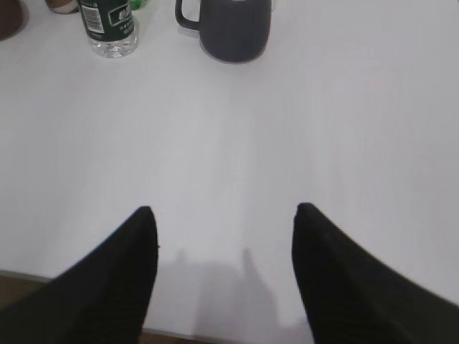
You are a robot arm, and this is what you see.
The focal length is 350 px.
**Question:** I need to point straight at the cestbon at pixel 110,27. How much left/right, how much up/down (mm)? Answer in a sentence.
**Answer:** To point right at the cestbon at pixel 110,27, I need to shift 126 millimeters to the left and 43 millimeters up.

**Question:** The cestbon at pixel 110,27 — how far ahead of the fingertips along the approach axis (mm)? Answer in a sentence.
**Answer:** Along the gripper's pointing direction, the cestbon at pixel 110,27 lies ahead of the fingertips by 330 millimeters.

